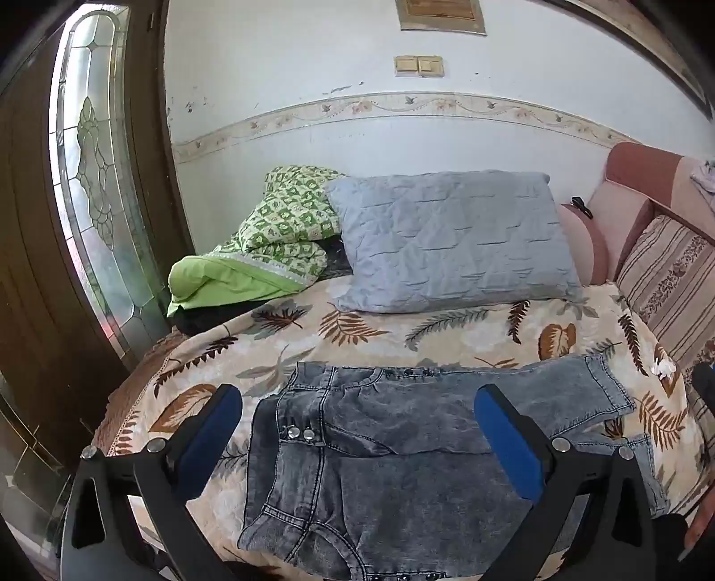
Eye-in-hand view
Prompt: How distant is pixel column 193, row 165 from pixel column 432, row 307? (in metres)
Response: 1.160 metres

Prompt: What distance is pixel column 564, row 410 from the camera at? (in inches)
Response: 11.7 inches

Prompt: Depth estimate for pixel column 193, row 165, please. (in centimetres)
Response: 95.3 centimetres

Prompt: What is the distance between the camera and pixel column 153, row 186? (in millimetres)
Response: 881 millimetres

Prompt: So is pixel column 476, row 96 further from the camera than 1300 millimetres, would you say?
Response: no

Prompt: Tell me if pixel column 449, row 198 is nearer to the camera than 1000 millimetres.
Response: yes

